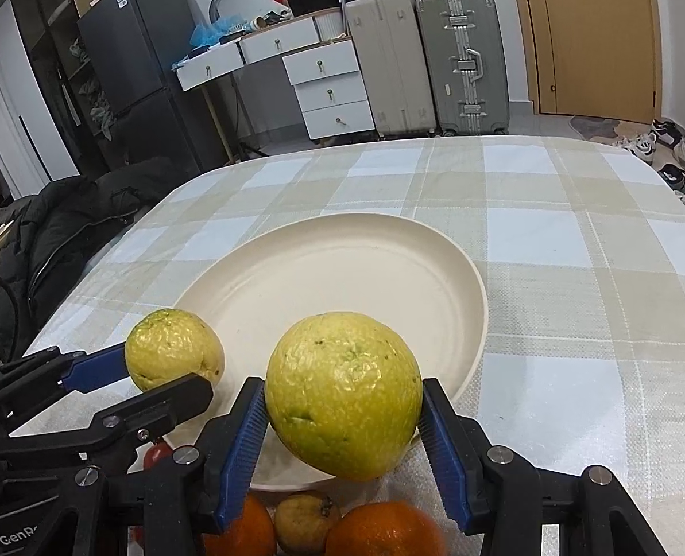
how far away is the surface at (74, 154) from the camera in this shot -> The surface at (74, 154) lies at roughly 2.64m from the camera.
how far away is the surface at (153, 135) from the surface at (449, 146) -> The estimated distance from the surface at (153, 135) to the surface at (449, 146) is 2.80m.
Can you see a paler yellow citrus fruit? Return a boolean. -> true
